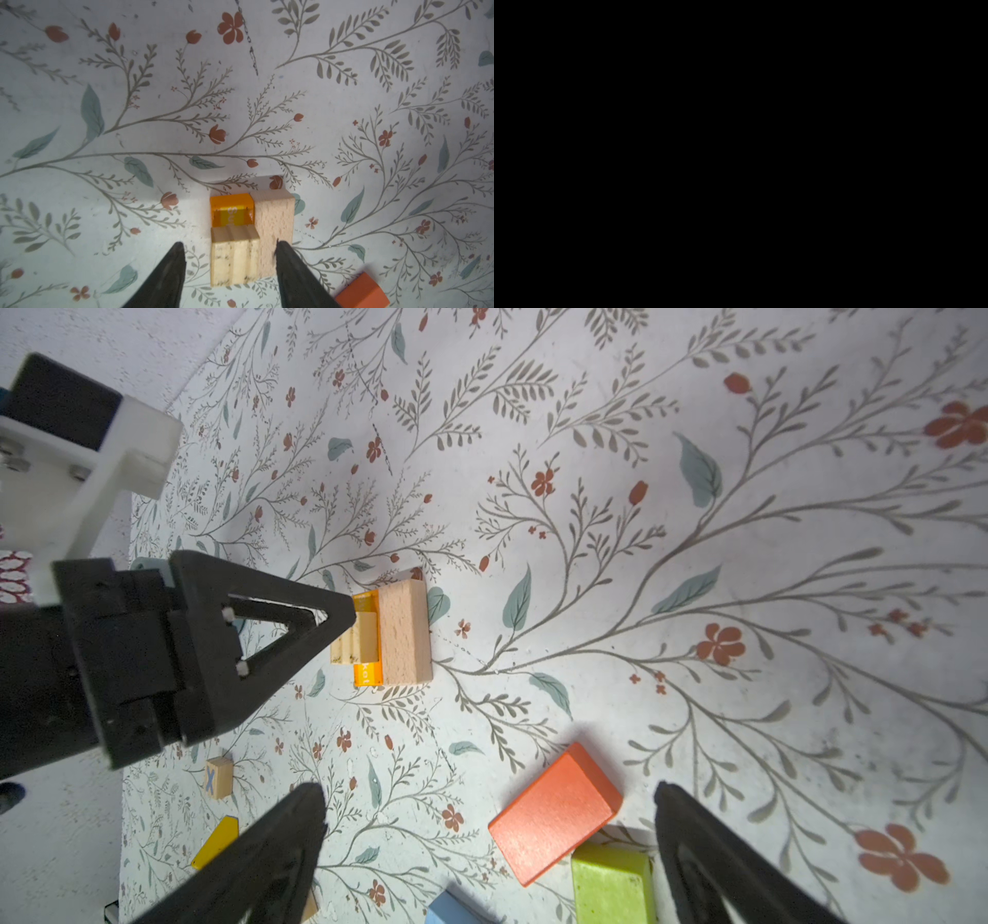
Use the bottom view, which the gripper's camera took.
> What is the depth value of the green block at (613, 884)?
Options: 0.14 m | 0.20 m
0.14 m
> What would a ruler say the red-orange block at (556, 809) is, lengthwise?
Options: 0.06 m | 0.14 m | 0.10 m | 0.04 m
0.06 m
